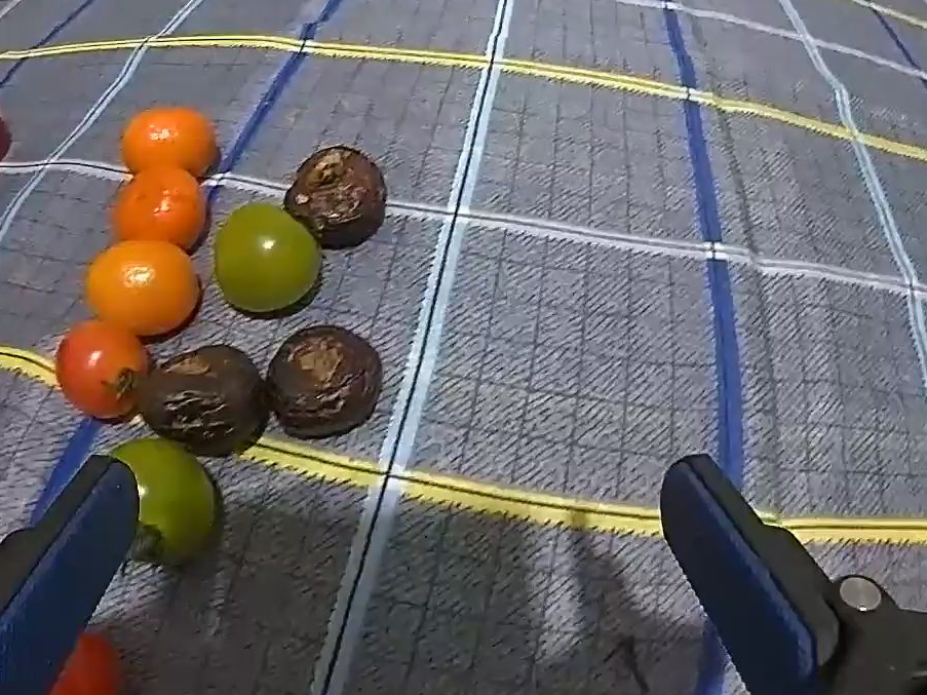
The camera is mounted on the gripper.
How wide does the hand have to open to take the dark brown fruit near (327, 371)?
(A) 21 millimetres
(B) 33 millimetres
(B)
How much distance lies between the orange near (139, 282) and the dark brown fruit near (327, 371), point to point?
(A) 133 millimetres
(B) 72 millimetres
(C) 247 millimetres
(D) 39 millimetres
(B)
